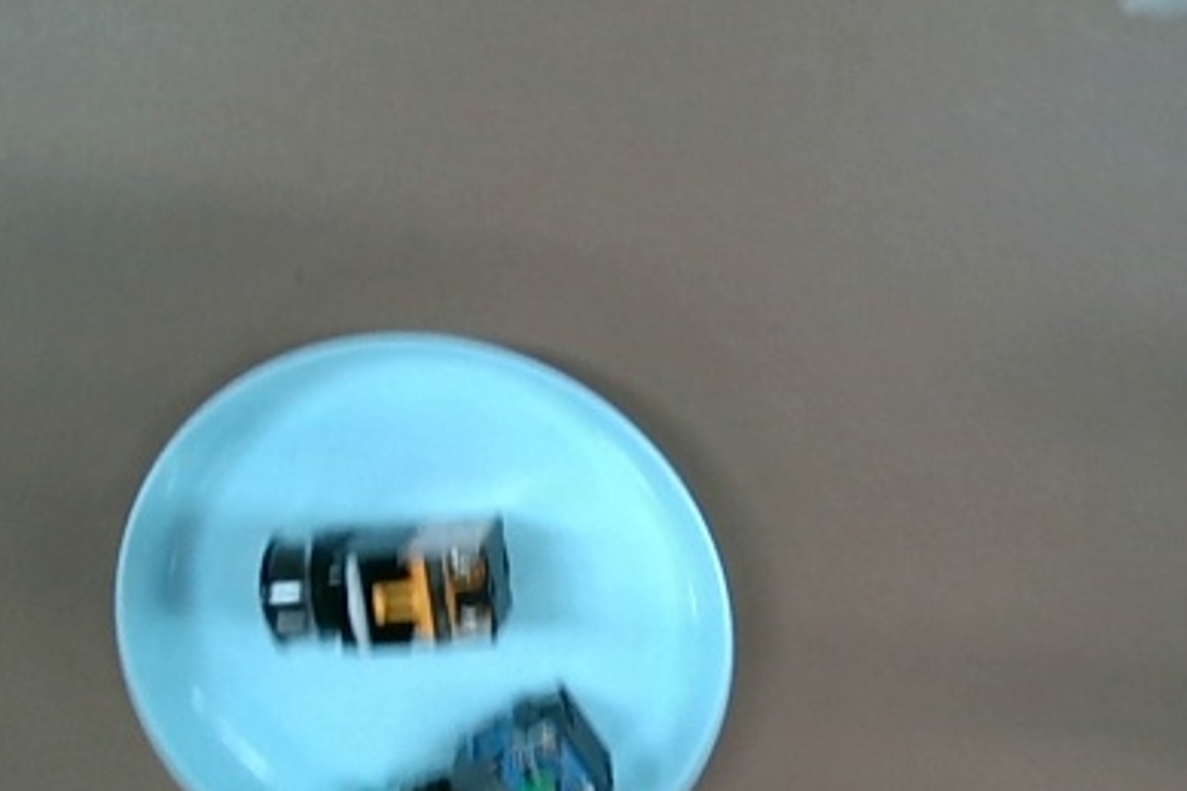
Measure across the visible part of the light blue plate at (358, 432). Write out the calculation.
True size ≈ 18.4 cm
Edges: (120, 576), (730, 667)
Size in pixels = √((730 − 120)² + (667 − 576)²) = 617 px
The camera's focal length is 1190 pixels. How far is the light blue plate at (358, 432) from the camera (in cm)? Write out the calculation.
Depth = focal length × true size / size in pixels = 1190 × 18.4 / 617 = 35.5 cm
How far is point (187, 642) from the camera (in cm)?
37.0
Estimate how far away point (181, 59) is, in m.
0.322
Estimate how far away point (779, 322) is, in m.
0.342
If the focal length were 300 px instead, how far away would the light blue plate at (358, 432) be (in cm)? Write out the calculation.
Depth = focal length × true size / size in pixels = 300 × 18.4 / 617 = 8.9 cm
